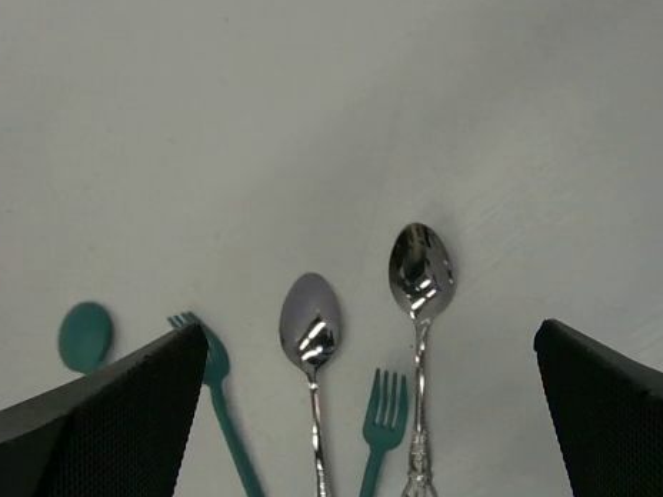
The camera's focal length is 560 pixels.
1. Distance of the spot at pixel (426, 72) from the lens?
0.310 metres
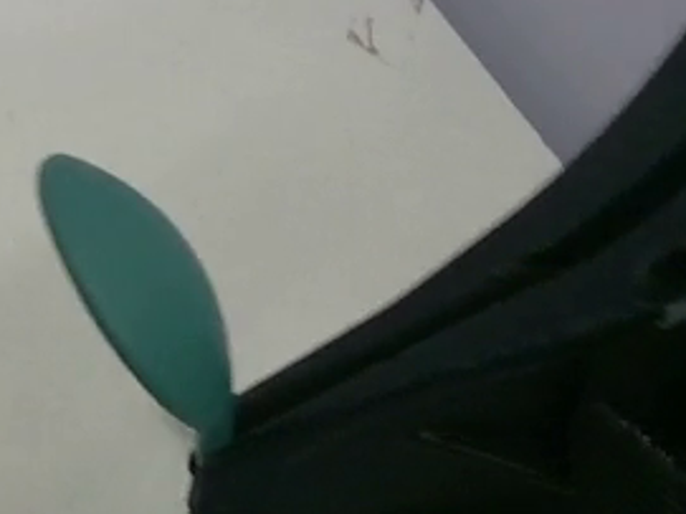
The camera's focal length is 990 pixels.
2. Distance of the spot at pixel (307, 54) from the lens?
0.574 metres
